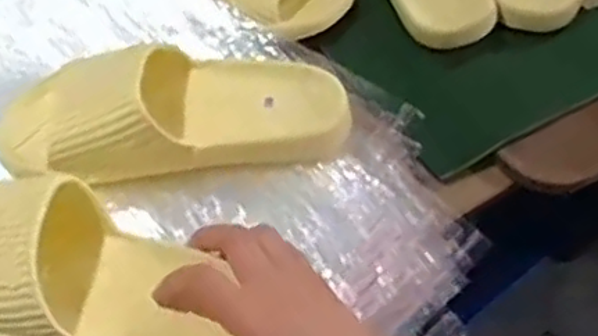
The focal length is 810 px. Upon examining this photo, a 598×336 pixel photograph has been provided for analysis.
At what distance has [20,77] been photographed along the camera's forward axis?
2.071ft

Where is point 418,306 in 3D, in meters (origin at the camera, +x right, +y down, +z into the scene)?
(0.082, 0.096, 0.570)

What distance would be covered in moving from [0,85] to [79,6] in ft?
0.32

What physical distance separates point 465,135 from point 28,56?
1.234 ft

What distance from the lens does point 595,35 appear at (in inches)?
29.91

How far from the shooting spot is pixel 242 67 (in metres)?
0.63

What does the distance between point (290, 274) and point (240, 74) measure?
19.7cm

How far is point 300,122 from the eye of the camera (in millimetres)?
606

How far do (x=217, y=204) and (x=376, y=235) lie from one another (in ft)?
0.37

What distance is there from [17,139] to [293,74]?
0.21 metres

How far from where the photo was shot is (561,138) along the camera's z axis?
671 millimetres

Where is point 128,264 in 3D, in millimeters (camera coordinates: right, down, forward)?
(-111, 63, 519)

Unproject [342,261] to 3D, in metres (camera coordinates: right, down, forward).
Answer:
(0.028, 0.064, 0.554)

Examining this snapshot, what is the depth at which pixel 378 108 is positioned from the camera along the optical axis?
0.66m

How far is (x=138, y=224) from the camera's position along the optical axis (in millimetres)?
553

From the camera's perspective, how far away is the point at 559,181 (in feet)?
2.15

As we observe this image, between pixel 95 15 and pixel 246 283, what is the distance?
301 mm

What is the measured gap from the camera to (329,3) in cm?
72.7
